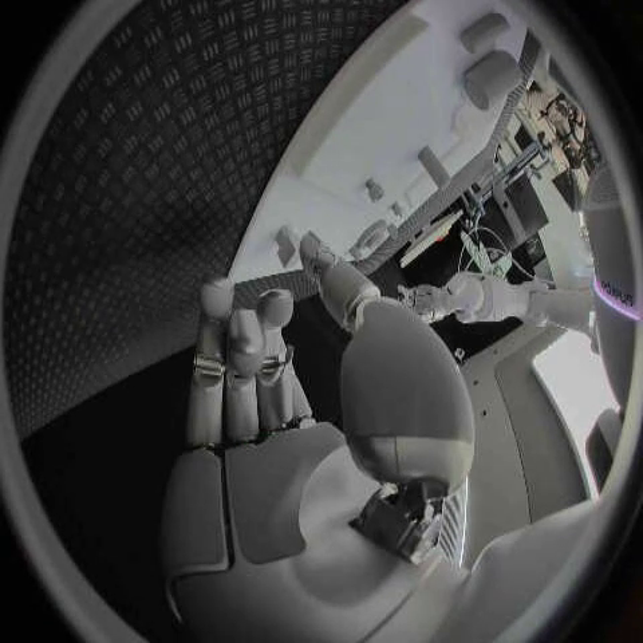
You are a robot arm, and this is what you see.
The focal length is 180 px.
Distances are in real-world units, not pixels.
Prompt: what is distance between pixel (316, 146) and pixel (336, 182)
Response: About 3.7 cm, straight-line.

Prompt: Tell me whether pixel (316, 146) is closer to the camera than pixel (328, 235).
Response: Yes.

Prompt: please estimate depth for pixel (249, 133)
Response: Maybe 7.1 cm.

